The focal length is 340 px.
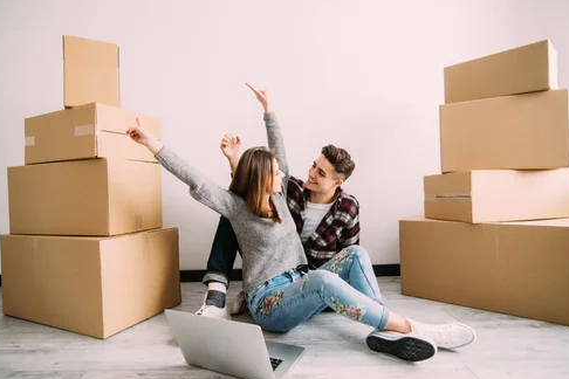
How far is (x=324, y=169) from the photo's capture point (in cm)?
142

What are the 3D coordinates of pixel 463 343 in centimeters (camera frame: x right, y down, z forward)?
(54, 46, 102)

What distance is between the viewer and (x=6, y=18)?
1.80 metres

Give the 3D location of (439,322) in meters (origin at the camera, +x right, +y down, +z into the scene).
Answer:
(0.58, 0.50, 1.27)

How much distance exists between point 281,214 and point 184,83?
1.03 meters

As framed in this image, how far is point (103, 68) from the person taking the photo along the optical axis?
52.2 inches

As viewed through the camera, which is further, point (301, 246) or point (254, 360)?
point (301, 246)

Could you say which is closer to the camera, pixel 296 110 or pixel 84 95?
pixel 84 95

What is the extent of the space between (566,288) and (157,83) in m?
2.01

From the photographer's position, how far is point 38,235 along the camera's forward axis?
1.33 metres

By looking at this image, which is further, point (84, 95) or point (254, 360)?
point (84, 95)

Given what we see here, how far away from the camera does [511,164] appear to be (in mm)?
1352

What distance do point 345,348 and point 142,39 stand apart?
178cm

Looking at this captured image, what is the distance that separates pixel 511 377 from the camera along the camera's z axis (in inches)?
35.0

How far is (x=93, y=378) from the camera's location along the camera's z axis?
907 mm

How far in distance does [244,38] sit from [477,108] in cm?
120

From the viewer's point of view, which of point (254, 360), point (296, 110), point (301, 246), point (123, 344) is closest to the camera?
point (254, 360)

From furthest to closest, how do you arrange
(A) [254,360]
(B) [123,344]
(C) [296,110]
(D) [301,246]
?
(C) [296,110] → (D) [301,246] → (B) [123,344] → (A) [254,360]

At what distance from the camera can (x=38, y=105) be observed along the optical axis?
182 centimetres

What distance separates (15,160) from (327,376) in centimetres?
195

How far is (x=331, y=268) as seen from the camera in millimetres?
1250

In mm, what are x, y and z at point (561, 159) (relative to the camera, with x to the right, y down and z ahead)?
(1048, -112, 1298)

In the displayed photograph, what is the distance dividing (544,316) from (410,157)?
0.95 m
